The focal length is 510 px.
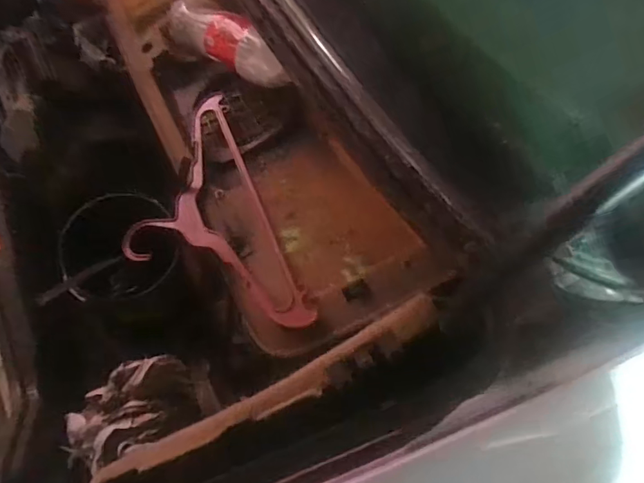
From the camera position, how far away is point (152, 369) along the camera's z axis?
2.129 feet

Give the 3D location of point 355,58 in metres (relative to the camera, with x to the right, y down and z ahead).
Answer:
(0.041, -0.225, 0.626)

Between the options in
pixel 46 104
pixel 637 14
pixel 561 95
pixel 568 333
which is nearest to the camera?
pixel 568 333

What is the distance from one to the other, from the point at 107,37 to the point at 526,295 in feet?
2.598

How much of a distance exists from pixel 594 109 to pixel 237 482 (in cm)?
52.2

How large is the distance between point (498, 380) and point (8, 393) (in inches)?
26.10

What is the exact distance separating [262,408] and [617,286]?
1.023ft

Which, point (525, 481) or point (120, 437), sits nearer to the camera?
point (525, 481)

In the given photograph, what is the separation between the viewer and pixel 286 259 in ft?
2.071

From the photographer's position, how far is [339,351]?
47.3 centimetres

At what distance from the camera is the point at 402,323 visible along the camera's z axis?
1.544ft

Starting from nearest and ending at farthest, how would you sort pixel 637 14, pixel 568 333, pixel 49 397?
pixel 568 333 < pixel 637 14 < pixel 49 397

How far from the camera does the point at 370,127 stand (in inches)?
18.67

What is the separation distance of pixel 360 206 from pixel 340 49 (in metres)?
0.194

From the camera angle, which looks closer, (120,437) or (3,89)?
(120,437)

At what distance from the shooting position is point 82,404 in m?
0.737

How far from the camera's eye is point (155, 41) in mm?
840

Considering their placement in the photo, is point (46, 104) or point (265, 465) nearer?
point (265, 465)

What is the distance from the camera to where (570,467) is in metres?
0.431

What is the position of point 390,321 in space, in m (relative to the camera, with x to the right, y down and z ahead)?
(0.064, 0.075, 0.476)

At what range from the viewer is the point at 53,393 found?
69.7cm

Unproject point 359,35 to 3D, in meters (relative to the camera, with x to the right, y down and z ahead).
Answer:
(0.045, -0.250, 0.618)

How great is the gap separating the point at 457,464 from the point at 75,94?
826 millimetres
